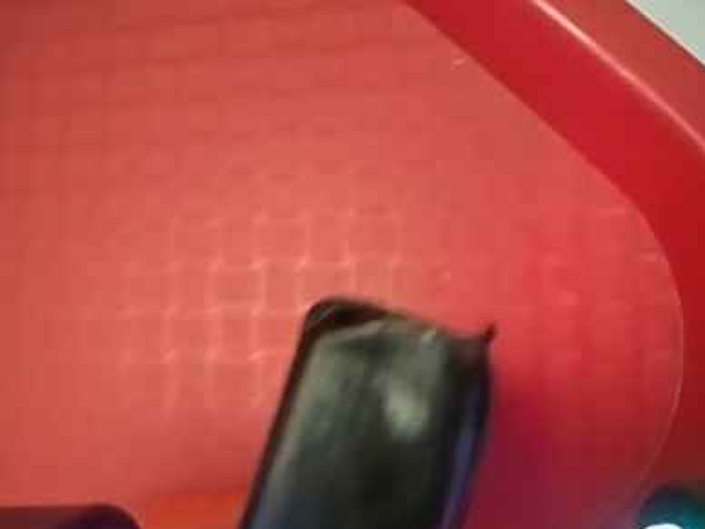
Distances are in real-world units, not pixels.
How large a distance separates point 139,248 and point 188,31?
0.06m

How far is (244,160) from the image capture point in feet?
0.48

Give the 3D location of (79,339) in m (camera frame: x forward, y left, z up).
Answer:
(0.142, 0.065, -0.017)

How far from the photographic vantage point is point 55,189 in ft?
0.49

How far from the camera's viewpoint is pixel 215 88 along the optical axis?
0.496 ft

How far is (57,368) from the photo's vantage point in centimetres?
14.1

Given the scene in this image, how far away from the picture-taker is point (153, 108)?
0.15 m

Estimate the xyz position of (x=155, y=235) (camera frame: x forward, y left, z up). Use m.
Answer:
(0.145, 0.047, 0.007)

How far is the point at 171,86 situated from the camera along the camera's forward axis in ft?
0.50

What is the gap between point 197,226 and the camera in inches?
5.68

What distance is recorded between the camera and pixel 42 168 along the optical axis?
0.15 metres

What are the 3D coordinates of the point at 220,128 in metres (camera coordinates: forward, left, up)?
(0.149, 0.032, 0.033)

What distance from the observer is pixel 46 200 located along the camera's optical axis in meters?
0.15
